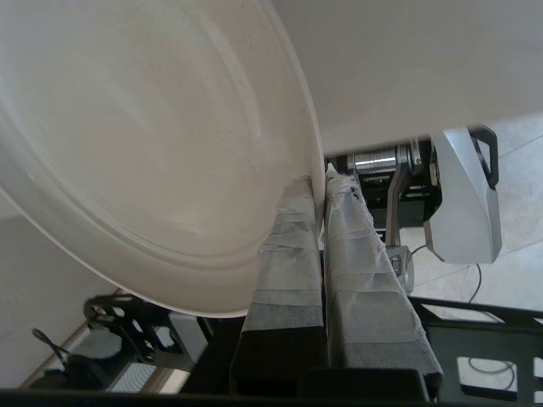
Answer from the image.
Q: Depth to pixel 415,48, please. Use centimetres. Round it.
A: 20
Q: I need to know if pixel 37,169 is closer than 30 centimeters to the camera.
A: Yes
Q: Depth reading at pixel 387,33, in centimetres? Round it.
A: 20
Q: How far away does pixel 508,61 sit from the point where this was shot, in centimetres? Round it.
A: 18
Q: In this picture, how far from the camera is pixel 77,155, in centimetres? Round it.
A: 22
Q: Checking: how far is pixel 77,155 from pixel 387,33, in centimetres? Round it.
A: 19
Q: More than 40 centimeters between the camera and pixel 430,57?
A: No
